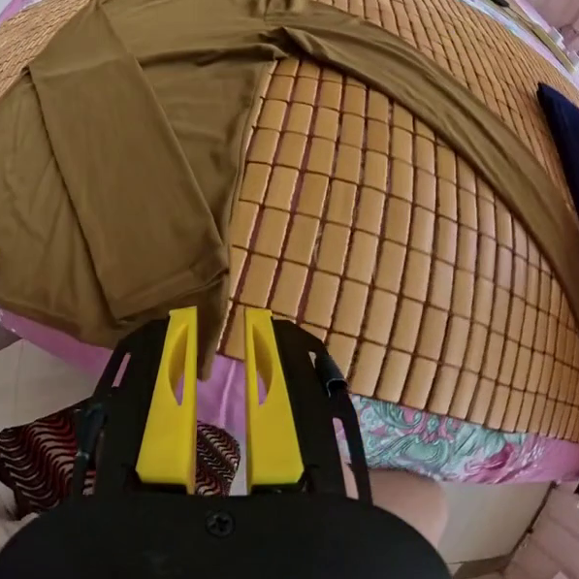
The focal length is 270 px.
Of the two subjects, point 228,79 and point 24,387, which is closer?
point 228,79

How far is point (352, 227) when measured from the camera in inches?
9.29

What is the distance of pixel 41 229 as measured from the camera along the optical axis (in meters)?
0.21

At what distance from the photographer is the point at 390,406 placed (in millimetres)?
219

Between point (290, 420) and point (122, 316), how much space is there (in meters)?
0.20

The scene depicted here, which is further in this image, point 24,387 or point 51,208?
point 24,387

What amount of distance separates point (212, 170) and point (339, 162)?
0.12 meters

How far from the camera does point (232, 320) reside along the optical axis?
0.22 meters

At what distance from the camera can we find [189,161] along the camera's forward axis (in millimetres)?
235

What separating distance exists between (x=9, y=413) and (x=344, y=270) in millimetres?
1476

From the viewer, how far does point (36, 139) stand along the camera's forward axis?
0.753ft

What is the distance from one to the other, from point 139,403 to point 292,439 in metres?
0.04

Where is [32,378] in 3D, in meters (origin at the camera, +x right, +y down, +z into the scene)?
(-1.053, 0.368, 0.749)

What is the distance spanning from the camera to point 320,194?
23.8 centimetres

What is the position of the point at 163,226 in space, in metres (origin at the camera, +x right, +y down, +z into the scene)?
(-0.110, -0.059, 0.223)

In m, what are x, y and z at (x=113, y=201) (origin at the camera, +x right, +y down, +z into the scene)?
(-0.168, -0.092, 0.223)

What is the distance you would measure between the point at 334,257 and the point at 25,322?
0.35 meters

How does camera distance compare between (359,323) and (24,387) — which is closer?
(359,323)

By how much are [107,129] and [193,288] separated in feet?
0.73

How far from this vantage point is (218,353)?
214mm

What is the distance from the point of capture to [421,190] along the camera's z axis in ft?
0.81
